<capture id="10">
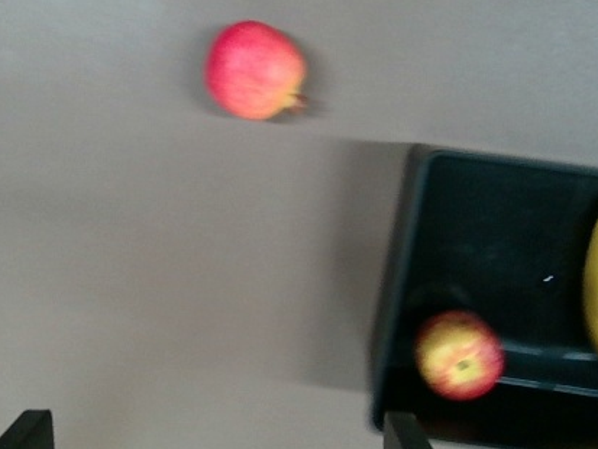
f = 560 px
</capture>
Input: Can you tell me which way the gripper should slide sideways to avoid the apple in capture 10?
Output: left
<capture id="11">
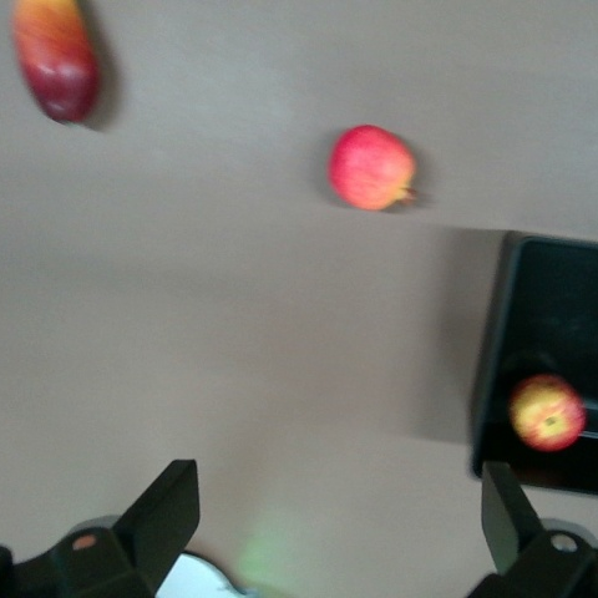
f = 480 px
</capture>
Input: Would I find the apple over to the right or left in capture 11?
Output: right
